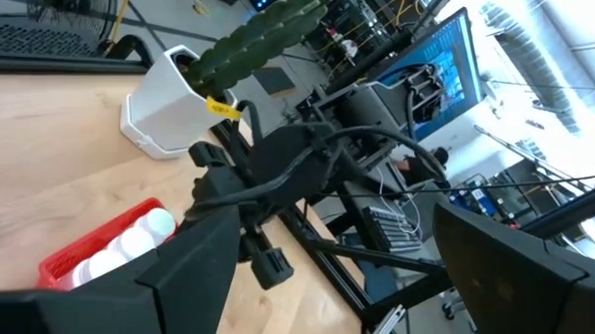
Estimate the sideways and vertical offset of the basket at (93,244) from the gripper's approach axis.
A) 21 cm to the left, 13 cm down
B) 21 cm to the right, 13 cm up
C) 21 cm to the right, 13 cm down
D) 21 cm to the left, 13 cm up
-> A) 21 cm to the left, 13 cm down
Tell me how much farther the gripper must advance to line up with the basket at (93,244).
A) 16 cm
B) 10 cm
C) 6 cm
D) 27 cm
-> A) 16 cm
